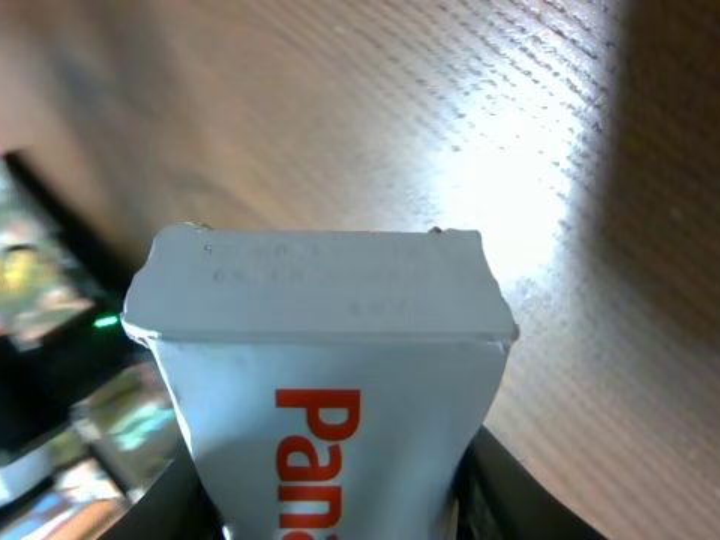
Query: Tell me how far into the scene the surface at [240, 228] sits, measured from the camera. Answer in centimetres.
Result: Around 24.1 centimetres.
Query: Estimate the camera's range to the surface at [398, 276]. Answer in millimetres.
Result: The depth is 63 millimetres.
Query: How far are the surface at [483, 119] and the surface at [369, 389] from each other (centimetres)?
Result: 9.2 centimetres or so.
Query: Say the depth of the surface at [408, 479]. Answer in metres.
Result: It's roughly 0.069 metres from the lens.
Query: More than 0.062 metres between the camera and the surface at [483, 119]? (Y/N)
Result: Y
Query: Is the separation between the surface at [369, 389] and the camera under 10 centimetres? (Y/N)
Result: Y
